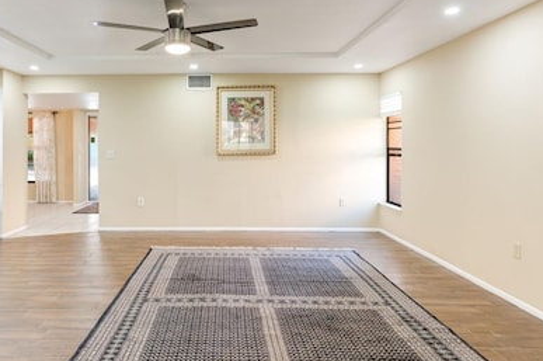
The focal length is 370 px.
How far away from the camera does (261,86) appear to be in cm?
555

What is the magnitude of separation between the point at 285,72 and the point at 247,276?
10.2ft

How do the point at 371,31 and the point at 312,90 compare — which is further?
the point at 312,90

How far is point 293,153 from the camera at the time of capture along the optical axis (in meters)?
5.77

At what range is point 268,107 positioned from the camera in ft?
18.5

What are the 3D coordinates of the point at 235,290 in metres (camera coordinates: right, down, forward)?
(-0.35, 0.94, 3.35)

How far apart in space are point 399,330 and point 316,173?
3246mm

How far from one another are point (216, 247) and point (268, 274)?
3.57 ft

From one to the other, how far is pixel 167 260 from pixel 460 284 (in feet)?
9.38

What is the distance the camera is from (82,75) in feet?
16.9

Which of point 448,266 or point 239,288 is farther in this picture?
point 448,266

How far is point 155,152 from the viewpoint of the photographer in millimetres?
5452

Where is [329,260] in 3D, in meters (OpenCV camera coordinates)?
(0.59, 0.86, 4.38)

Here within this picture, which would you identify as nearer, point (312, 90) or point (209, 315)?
point (209, 315)

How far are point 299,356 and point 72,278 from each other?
2303 mm

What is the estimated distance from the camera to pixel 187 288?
333cm

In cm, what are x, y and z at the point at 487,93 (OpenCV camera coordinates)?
(188, -80, 363)

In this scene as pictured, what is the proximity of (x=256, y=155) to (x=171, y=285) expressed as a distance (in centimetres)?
275

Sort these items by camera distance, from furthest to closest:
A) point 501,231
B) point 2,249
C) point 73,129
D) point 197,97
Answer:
1. point 73,129
2. point 197,97
3. point 2,249
4. point 501,231

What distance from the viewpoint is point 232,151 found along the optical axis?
5.62 metres

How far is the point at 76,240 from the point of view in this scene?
4.78 m

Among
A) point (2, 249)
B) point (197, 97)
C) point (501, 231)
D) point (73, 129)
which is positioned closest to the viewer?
point (501, 231)

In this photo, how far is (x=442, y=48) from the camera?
4232mm
